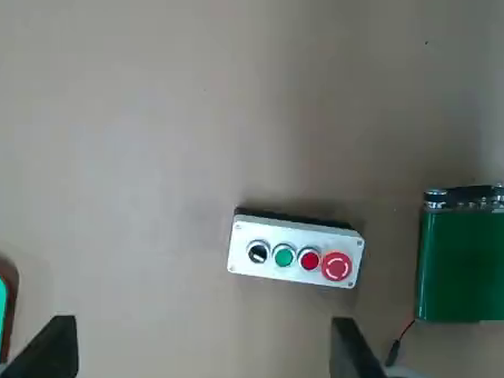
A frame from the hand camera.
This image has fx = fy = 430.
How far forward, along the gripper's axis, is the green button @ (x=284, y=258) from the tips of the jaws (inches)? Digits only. 15
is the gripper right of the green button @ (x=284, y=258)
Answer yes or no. No
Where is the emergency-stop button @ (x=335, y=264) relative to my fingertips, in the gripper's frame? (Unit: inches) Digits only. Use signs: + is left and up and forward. -5, -4, 15
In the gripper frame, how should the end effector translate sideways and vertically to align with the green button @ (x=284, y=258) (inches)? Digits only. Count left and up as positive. -3, -4
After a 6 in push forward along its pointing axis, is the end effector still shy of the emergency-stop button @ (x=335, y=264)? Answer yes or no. Yes
